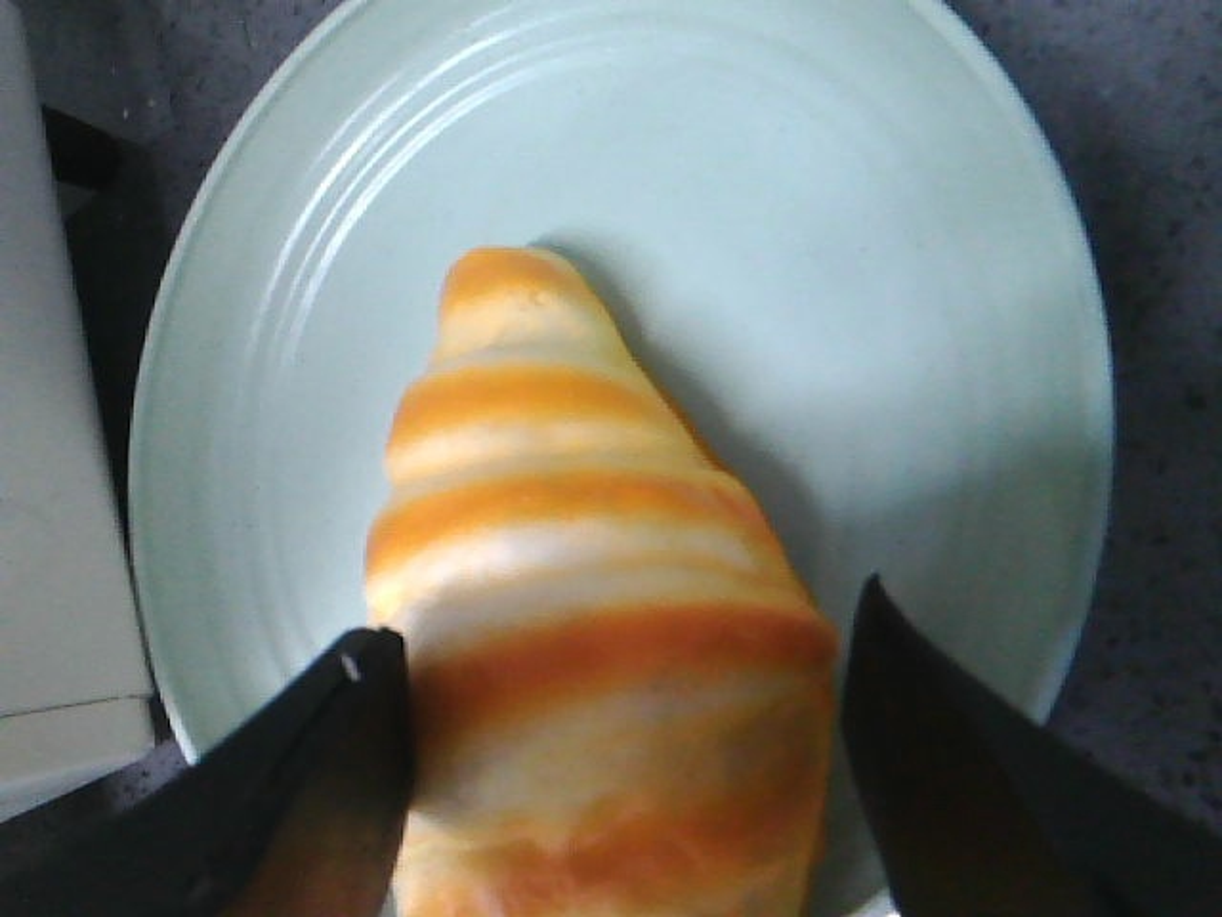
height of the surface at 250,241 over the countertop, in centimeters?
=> 2.1 centimetres
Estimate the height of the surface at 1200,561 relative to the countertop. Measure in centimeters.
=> 0.0 centimetres
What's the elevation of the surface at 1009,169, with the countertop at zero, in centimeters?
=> 2.5 centimetres
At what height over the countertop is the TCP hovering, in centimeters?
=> 6.0 centimetres
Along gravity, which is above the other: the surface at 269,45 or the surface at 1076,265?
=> The surface at 1076,265
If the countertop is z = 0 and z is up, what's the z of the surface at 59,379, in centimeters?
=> 3.9 centimetres
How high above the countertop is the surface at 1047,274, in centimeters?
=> 2.5 centimetres
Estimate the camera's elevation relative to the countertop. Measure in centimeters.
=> 16.8 centimetres
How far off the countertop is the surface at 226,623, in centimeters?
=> 1.8 centimetres
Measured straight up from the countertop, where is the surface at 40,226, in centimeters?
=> 3.7 centimetres
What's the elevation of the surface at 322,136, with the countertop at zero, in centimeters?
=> 2.0 centimetres
